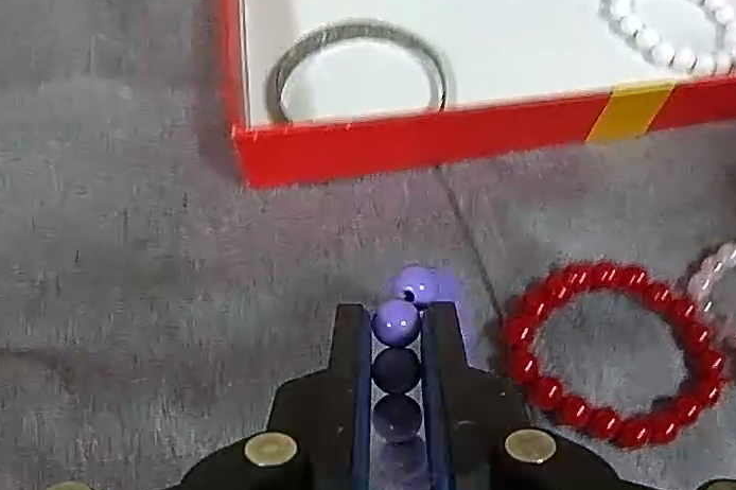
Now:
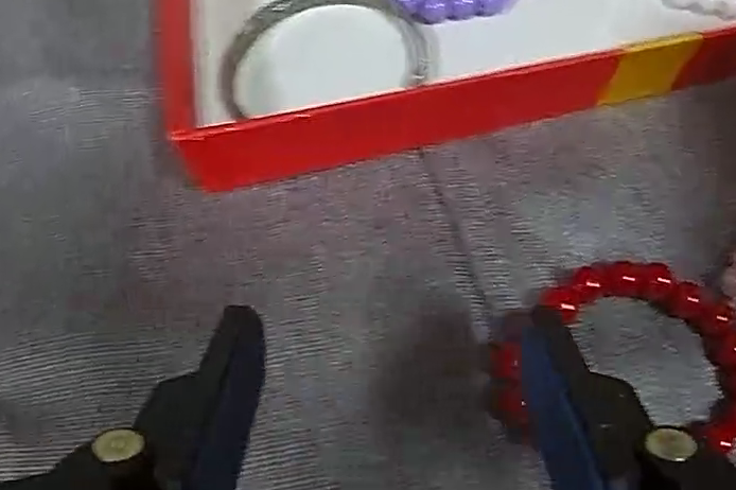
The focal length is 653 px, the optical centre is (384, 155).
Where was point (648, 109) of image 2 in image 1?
[630, 144]
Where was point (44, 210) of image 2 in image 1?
[96, 191]
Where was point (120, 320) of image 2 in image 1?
[170, 289]
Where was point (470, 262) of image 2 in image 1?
[479, 257]
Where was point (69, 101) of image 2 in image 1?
[121, 100]
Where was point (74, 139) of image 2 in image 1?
[126, 133]
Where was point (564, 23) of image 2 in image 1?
[560, 71]
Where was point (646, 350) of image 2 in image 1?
[623, 335]
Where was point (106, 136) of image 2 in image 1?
[157, 132]
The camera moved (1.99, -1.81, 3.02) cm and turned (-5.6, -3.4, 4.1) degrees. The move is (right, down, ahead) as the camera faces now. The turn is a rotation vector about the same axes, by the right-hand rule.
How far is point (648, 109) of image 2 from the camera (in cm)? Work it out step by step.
Match in image 1: (630, 144)
Lens distortion: too large to triangulate
Estimated depth ≈ 18.9 cm
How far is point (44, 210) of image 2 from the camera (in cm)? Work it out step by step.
Match in image 1: (96, 191)
Lens distortion: too large to triangulate
Estimated depth ≈ 17.8 cm
